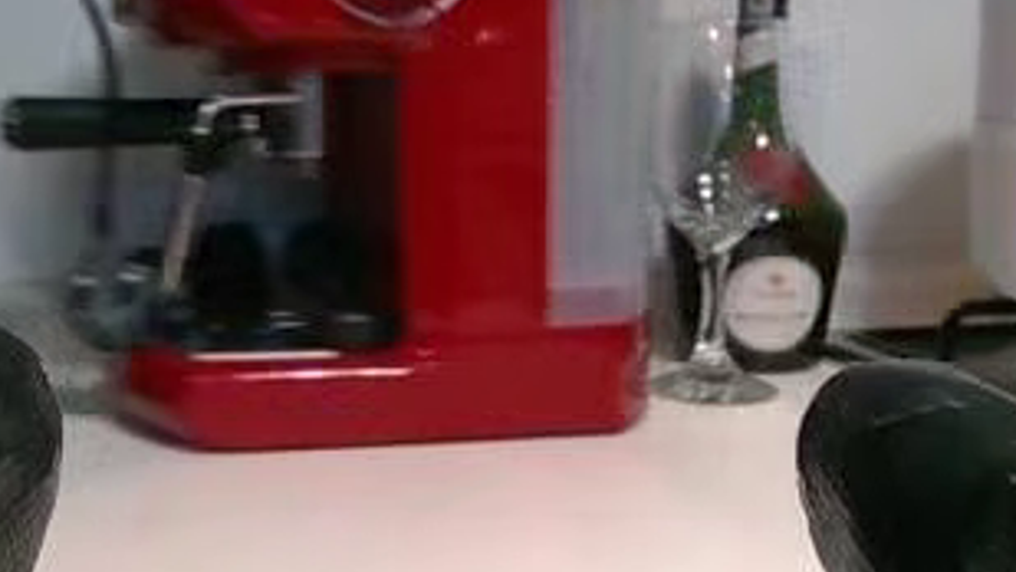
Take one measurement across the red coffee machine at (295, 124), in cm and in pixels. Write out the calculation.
Physical size: about 31.6 cm
Endpoints: (5, 113), (645, 138)
Apparent size = sqrt((645 - 5)^2 + (138 - 113)^2) = 640 px
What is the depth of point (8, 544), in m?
0.092
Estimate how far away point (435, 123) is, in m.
0.606
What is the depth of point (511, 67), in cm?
60.4
